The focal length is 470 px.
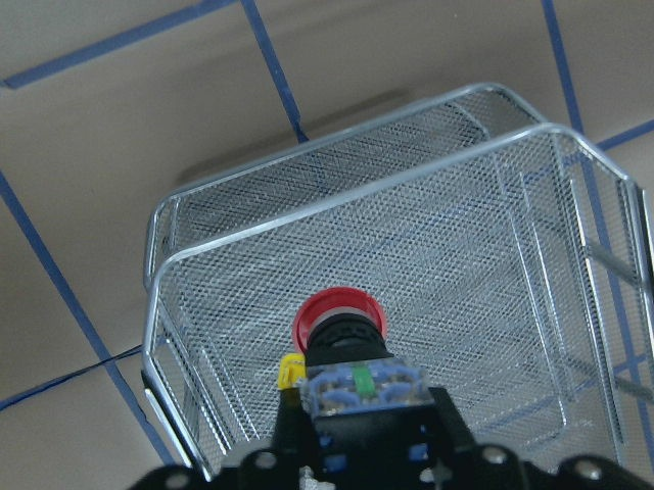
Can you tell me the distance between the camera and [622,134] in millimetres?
435

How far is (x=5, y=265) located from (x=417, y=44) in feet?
1.269

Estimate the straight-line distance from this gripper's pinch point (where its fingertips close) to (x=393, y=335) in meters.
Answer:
0.262

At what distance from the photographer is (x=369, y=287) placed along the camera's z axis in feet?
1.316

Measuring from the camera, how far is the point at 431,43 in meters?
0.394

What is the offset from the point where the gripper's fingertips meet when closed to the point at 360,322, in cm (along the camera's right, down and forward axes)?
(-0.1, -3.0, 1.8)

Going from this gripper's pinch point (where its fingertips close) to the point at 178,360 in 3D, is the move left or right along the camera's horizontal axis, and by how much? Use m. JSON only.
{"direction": "left", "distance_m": 0.104}

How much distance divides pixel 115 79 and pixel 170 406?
0.262 m

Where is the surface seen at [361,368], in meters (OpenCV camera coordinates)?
(0.008, 0.038, 0.141)

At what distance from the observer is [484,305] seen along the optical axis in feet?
1.380

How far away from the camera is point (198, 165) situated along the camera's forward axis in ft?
1.281

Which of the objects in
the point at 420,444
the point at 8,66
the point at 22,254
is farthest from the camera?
the point at 22,254

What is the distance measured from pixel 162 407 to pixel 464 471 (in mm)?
173

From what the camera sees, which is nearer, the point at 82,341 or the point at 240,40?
the point at 240,40

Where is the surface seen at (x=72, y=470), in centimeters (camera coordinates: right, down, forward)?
(-24.2, 21.3, 43.6)

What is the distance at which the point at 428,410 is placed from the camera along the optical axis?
4.92 inches

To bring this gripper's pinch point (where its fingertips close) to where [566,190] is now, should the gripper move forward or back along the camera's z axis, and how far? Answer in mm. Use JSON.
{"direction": "forward", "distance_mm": 138}

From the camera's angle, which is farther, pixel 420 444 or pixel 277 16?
pixel 277 16

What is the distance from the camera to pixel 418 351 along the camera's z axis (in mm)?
423

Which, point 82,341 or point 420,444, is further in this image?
point 82,341

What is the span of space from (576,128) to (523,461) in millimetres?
391

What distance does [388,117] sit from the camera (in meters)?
0.324

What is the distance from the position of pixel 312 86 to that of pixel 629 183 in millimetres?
244

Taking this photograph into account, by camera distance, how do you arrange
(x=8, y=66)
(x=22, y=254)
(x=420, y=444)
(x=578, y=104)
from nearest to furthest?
(x=420, y=444) → (x=8, y=66) → (x=22, y=254) → (x=578, y=104)

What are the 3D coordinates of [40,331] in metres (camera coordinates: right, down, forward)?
(-0.251, 0.077, 0.403)

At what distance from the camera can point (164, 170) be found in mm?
388

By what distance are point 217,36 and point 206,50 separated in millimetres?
14
